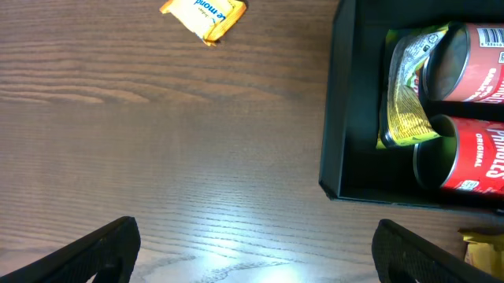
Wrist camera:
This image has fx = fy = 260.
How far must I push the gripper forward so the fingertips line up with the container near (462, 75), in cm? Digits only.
13.4
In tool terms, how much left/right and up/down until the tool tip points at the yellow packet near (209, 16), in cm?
left 4.7, then up 7.3
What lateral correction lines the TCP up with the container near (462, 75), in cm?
right 16.6
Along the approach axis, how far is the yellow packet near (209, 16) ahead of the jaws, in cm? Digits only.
23.0
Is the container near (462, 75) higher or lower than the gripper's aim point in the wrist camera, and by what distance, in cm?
up 3.1
